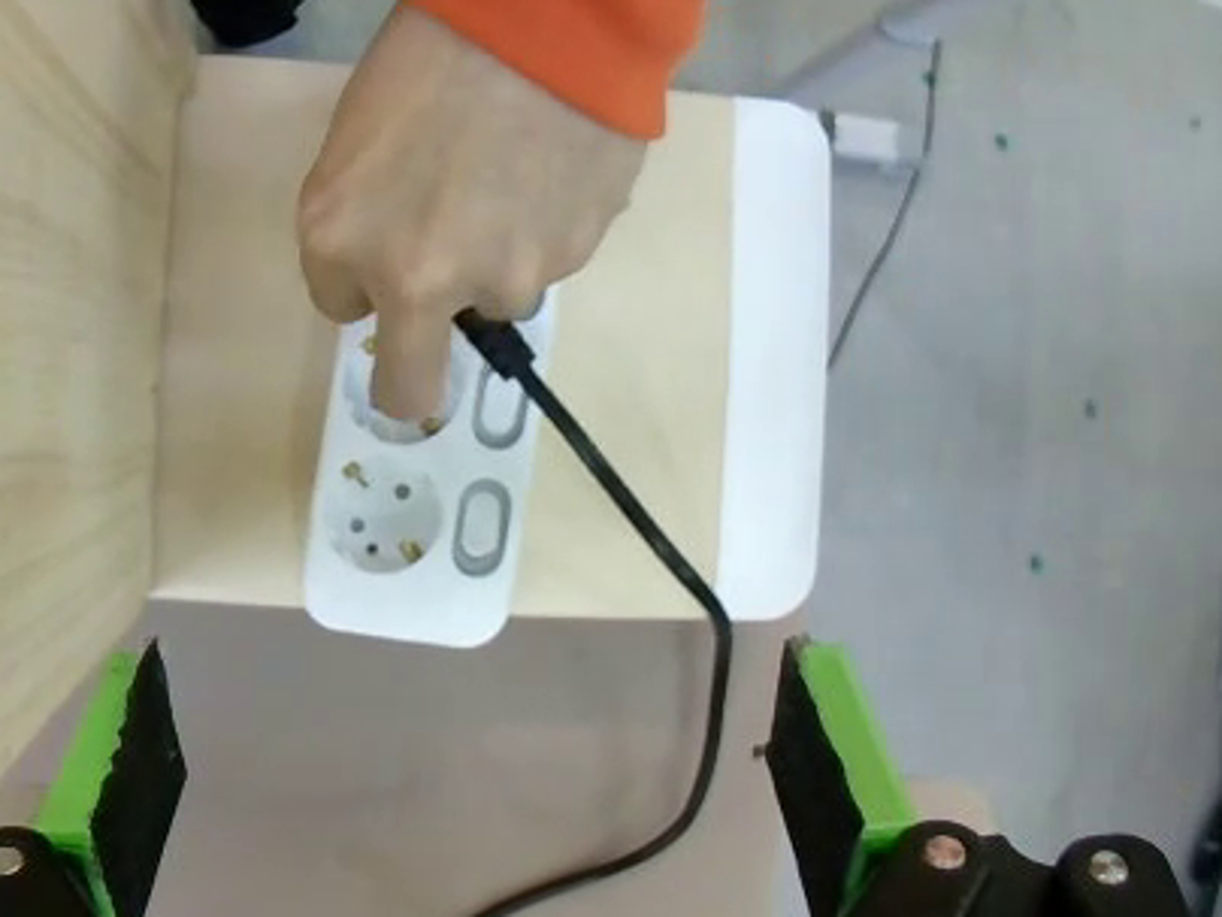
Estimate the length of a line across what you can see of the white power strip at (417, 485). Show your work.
Physical span: about 6.7 cm
Edge pixels: (319, 470), (525, 503)
Span in pixels = sqrt((525 - 319)^2 + (503 - 470)^2) = 209 px
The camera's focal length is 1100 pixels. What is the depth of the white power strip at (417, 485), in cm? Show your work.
Distance = focal length * physical span / span in pixels = 1100 * 6.7 / 209 = 35.3 cm
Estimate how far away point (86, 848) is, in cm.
9.8
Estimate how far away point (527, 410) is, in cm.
35.4
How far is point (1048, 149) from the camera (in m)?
1.445
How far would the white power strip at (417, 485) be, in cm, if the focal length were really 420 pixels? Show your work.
Distance = focal length * physical span / span in pixels = 420 * 6.7 / 209 = 13.5 cm
